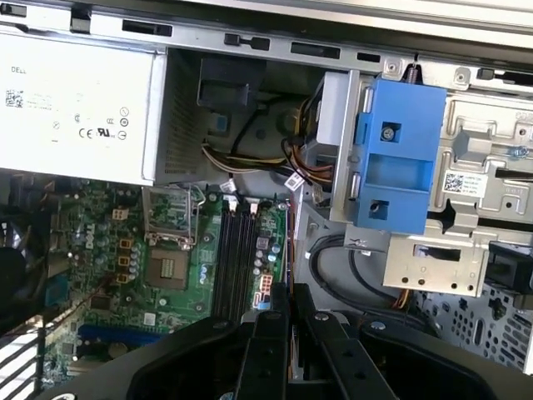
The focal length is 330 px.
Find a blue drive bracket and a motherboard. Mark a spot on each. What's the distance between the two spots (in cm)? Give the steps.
Blue drive bracket: pixel (396, 135), depth ≈ 18.3 cm
Motherboard: pixel (158, 256), depth ≈ 33.9 cm
Gap in the image plane ≈ 20.6 cm
Depth gap = 33.9 − 18.3 = 15.6 cm
Straight-line distance = √(gap in the image plane² + depth gap²) = √(20.6² + 15.6²) = 25.8 cm
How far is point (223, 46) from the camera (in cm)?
17.8
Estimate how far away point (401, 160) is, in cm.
18.6
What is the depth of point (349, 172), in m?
0.190
